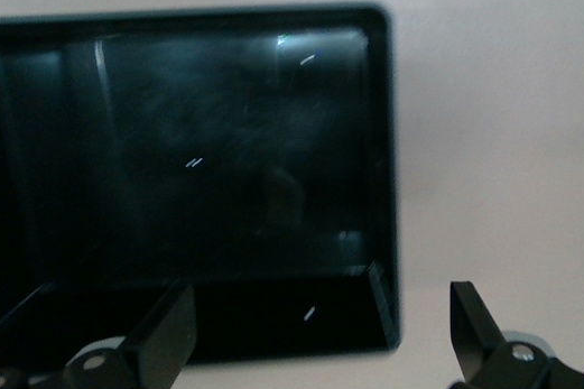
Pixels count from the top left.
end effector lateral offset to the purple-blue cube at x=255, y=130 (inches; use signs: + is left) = Not in view.
range to the box at x=214, y=165 from gripper tips (inches) = 9
